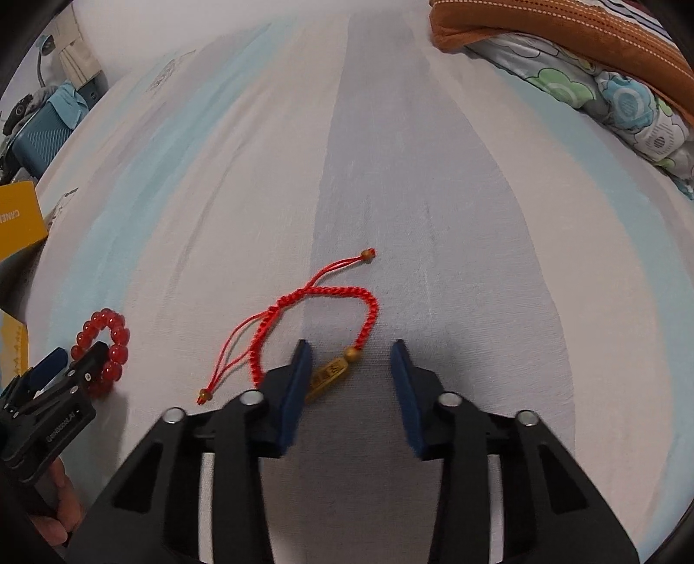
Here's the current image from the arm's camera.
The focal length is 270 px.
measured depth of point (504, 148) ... 20.4 cm
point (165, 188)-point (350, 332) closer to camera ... point (350, 332)
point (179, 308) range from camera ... 14.0 cm
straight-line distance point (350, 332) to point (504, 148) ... 22.5 cm
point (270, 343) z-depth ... 12.8 cm
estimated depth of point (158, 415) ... 10.9 cm
